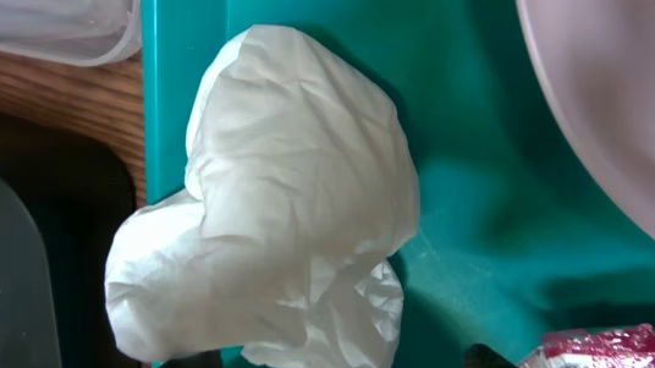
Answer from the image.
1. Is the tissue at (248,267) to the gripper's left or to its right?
left
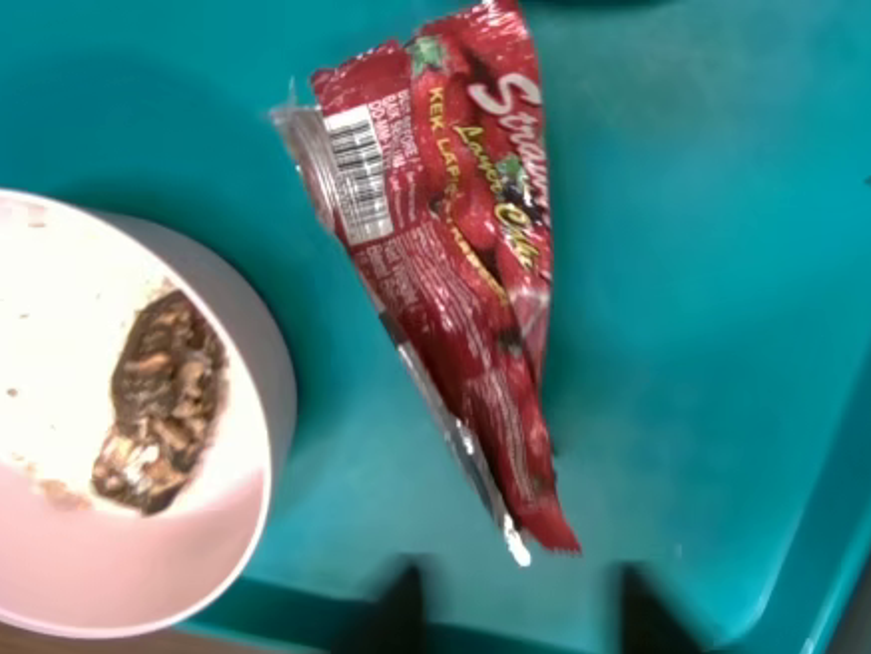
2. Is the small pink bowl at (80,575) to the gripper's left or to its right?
left
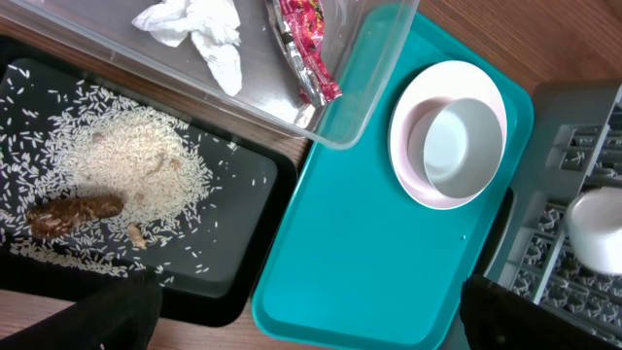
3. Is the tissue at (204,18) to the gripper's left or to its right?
left
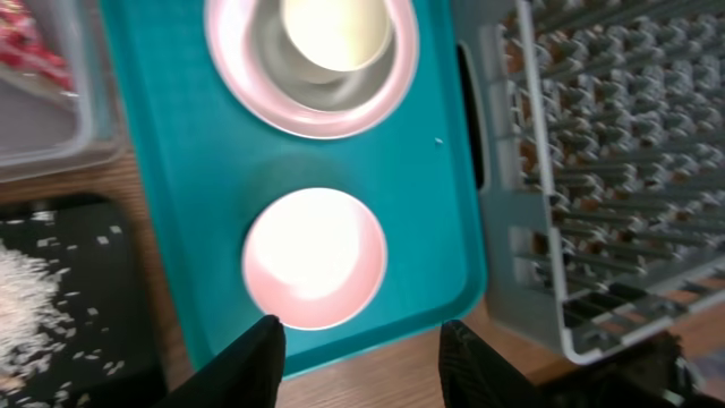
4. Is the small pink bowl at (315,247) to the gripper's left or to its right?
left
